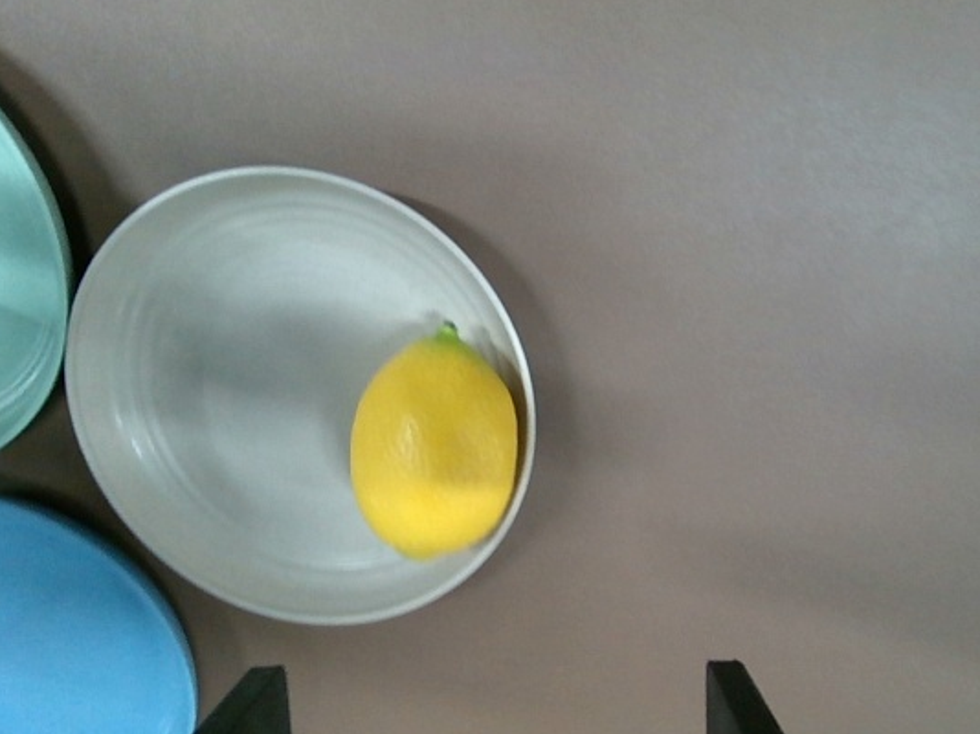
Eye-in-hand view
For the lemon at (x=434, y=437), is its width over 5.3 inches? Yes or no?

no

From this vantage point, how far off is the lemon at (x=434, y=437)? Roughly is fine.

0.25 meters

